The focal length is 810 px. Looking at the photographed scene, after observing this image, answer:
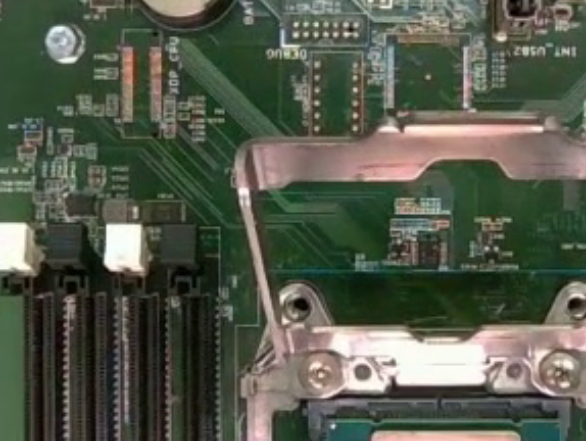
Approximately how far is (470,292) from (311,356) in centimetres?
3.4

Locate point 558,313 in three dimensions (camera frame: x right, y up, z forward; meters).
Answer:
(0.052, -0.018, 0.155)

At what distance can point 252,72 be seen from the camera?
164 millimetres

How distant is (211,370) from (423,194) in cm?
5.4

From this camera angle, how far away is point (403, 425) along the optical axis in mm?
155

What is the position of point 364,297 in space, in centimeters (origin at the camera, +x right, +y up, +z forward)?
(1.4, -1.5, 16.0)

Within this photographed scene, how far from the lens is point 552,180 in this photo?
15.8 cm

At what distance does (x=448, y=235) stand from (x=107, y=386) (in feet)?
0.240

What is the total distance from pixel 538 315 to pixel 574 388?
0.016m

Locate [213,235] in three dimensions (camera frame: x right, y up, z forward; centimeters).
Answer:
(-1.5, -0.3, 16.4)

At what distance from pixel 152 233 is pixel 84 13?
4.7 centimetres

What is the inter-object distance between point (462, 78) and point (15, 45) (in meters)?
0.089

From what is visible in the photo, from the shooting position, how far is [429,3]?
16.0 cm

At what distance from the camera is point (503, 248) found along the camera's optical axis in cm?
15.8

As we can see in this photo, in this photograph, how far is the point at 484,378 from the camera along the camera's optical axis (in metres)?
0.155

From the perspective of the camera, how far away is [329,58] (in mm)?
162

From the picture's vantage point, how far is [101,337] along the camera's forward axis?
0.163 m

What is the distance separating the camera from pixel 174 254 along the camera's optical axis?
149 mm
